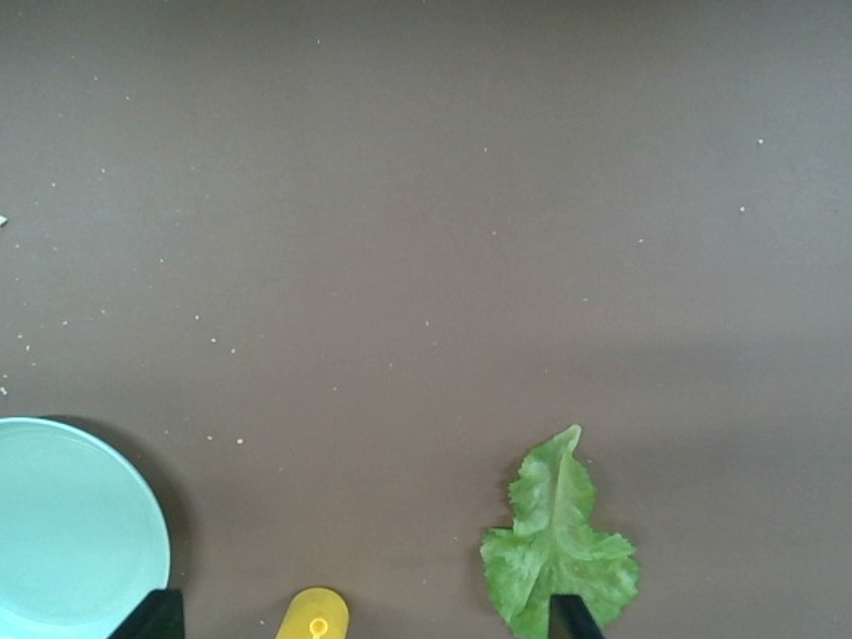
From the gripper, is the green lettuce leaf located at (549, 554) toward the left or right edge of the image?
Right
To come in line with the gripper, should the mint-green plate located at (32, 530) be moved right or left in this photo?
Right
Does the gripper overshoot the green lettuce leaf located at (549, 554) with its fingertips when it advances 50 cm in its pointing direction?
Yes
